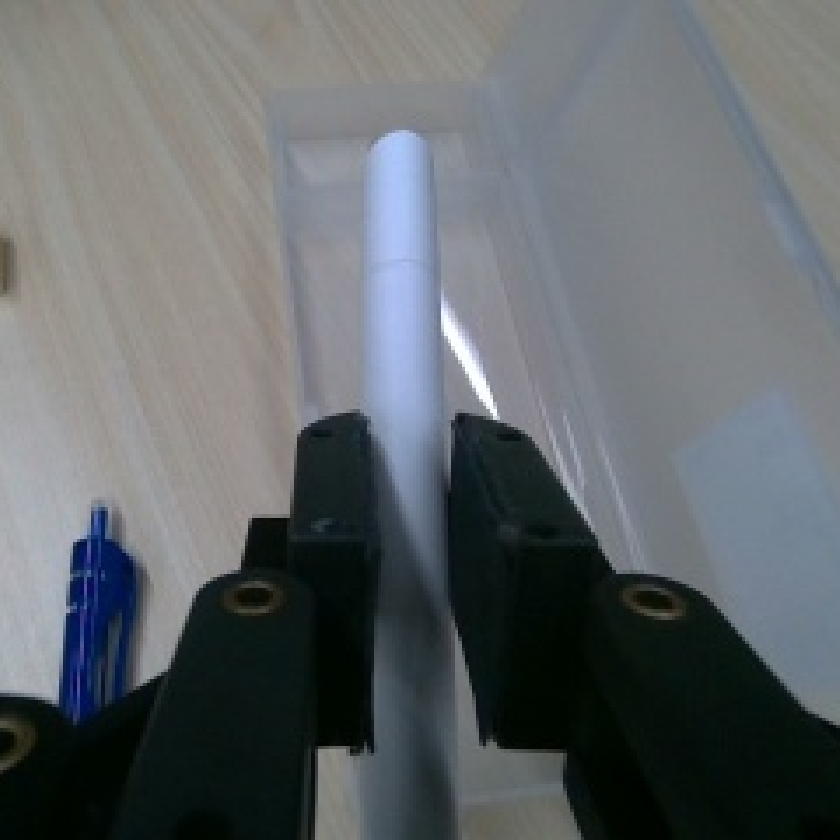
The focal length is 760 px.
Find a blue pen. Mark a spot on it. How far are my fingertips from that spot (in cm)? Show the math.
Where the fingertips would meet: at (391, 464), depth: about 11.2 cm
Blue pen: at (103, 575), depth: about 18.2 cm
Forward = object depth - fingertip depth = 18.2 - 11.2 = 7.0 cm
Right of the fingertips: about -6.3 cm
Down from the fingertips: about 3.1 cm
Total distance = sqrt(forward^2 + right^2 + down^2) = sqrt(7.0^2 + (-6.3)^2 + 3.1^2) = 9.9 cm
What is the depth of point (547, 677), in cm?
7.1
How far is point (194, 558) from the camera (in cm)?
19.5
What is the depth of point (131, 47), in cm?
28.3
